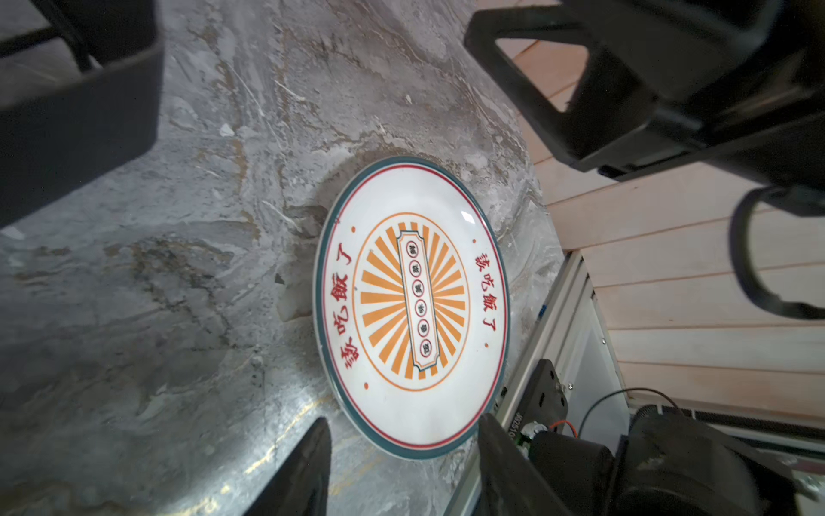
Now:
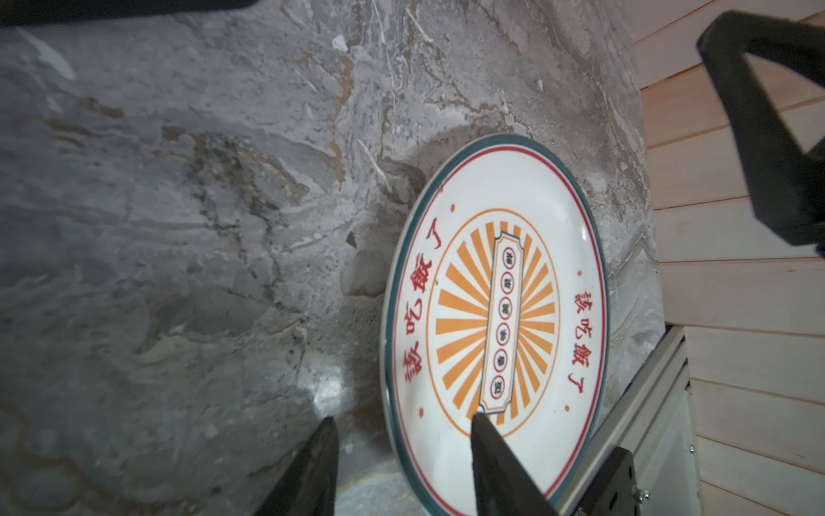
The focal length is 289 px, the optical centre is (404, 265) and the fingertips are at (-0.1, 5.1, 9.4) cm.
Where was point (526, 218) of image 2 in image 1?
[419, 214]
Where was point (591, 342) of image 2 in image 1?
[495, 290]
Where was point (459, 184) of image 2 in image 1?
[353, 211]
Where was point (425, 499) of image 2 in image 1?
[386, 445]
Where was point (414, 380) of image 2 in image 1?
[354, 365]
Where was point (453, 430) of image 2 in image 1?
[395, 389]
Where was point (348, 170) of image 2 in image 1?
[261, 227]
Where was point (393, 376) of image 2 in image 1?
[335, 369]
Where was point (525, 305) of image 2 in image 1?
[435, 280]
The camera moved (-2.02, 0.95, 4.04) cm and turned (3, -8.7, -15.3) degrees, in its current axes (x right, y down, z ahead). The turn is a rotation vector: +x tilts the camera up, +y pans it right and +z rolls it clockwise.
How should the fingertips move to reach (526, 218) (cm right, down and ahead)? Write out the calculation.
Match in image 1: (419, 214)
Lens distortion: small
Corrected for the turn = (419, 214) rotated by (-3, 8.7, 15.3) degrees = (474, 240)
Disparity in x = 474 − 526 = -52 px
Pixels from centre = 474 − 404 = 70 px
Depth = (focal length × move right − pixels from centre × move ahead) / disparity = (289 × (-2.02) − 70 × 4.04) / (-52) = (-583.78 − 282.8) / (-52) = -866.58 / (-52) = 16.7 cm
Right of the camera = (x − centre x) × depth / focal length = (526 − 404) × 16.7 / 289 = 7.0 cm
Down from the camera = (y − centre y) × depth / focal length = (218 − 265) × 16.7 / 289 = -2.7 cm
Offset = (right, down, depth) − fingertips = (7.0, -2.7, 16.7) − (-0.1, 5.1, 9.4) = (7.1, -7.8, 7.3) cm
If I closed now, would that point be between the fingertips? no
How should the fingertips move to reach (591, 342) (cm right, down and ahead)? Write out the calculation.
Match in image 1: (495, 290)
Lens distortion: small
Corrected for the turn = (495, 290) rotated by (-3, 8.7, 15.3) degrees = (534, 338)
Disparity in x = 534 − 591 = -57 px
Pixels from centre = 534 − 404 = 130 px
Depth = (focal length × move right − pixels from centre × move ahead) / disparity = (289 × (-2.02) − 130 × 4.04) / (-57) = (-583.78 − 525.2) / (-57) = -1108.98 / (-57) = 19.5 cm
Right of the camera ≈ 12.7 cm
Down from the camera ≈ 4.8 cm
Offset = (right, down, depth) − fingertips = (12.7, 4.8, 19.5) − (-0.1, 5.1, 9.4) = (12.8, -0.3, 10.1) cm
If I closed now, would that point be between the fingertips? no
